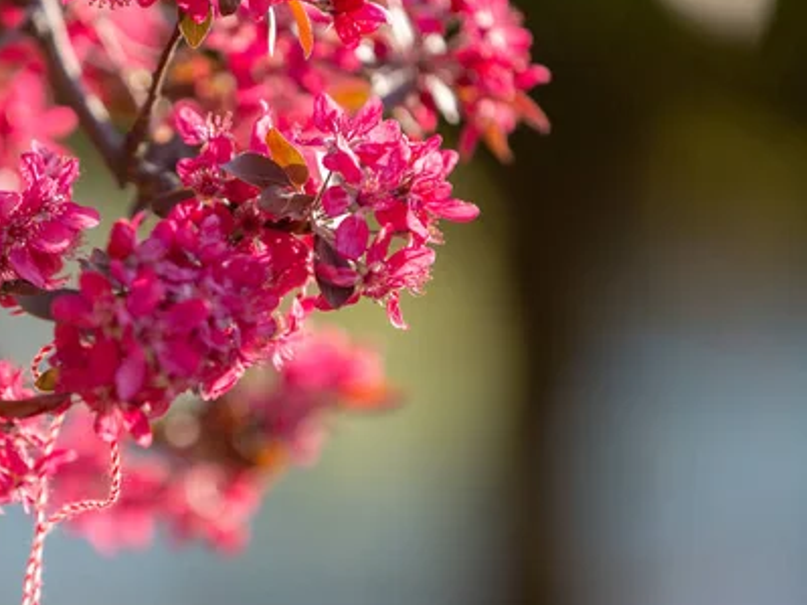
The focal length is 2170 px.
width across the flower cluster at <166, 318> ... 80 mm
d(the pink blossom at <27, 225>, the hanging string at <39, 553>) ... 121 mm
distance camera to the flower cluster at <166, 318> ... 698 mm
